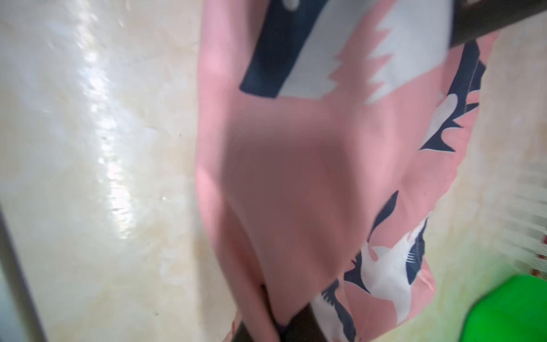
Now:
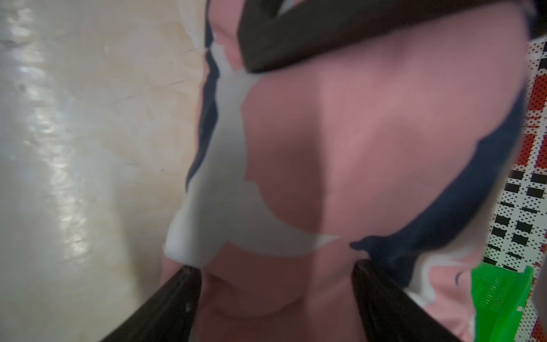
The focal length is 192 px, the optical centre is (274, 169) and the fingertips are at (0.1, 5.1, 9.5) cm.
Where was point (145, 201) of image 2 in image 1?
[163, 166]
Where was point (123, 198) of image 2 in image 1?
[145, 162]
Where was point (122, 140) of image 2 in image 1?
[142, 101]
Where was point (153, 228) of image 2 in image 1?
[171, 195]
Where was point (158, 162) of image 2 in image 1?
[176, 126]
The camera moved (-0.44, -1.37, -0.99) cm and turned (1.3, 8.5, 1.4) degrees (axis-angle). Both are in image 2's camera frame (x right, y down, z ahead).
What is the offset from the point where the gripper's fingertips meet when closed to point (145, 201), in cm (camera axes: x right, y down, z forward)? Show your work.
Same point in image 1: (163, 166)
Lens distortion: small, but non-square pixels can throw off triangulation
Estimated depth ≈ 10.4 cm
Right of the camera = (x - centre x) * depth / focal length = (145 - 274) * 10.4 / 192 = -7.0 cm
Down from the camera = (y - centre y) * depth / focal length = (201 - 169) * 10.4 / 192 = 1.7 cm
From the fingertips = (right, down, depth) - fingertips = (-7.0, 1.7, 10.4) - (0.1, 5.1, 9.5) = (-7.1, -3.4, 0.9) cm
Would closing now pinch that exact spot? no
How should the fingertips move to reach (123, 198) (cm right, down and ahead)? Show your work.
Same point in image 1: (145, 162)
Lens distortion: small, but non-square pixels can throw off triangulation
Estimated depth ≈ 9.9 cm
Right of the camera = (x - centre x) * depth / focal length = (123 - 274) * 9.9 / 192 = -7.8 cm
Down from the camera = (y - centre y) * depth / focal length = (198 - 169) * 9.9 / 192 = 1.5 cm
From the fingertips = (right, down, depth) - fingertips = (-7.8, 1.5, 9.9) - (0.1, 5.1, 9.5) = (-7.9, -3.6, 0.4) cm
Would closing now pinch that exact spot? no
